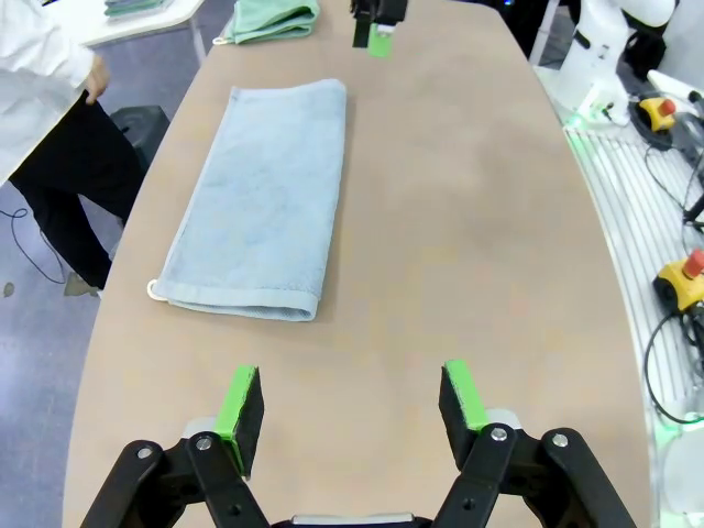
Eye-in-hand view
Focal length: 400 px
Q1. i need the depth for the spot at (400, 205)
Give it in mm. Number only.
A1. 452

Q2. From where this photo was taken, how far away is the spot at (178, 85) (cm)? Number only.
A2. 204

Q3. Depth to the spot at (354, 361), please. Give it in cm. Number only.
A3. 36

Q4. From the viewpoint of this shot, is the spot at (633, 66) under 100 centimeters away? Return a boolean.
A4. false

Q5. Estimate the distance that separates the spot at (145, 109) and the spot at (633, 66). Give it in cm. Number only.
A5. 319

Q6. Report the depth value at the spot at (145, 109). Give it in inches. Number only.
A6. 50

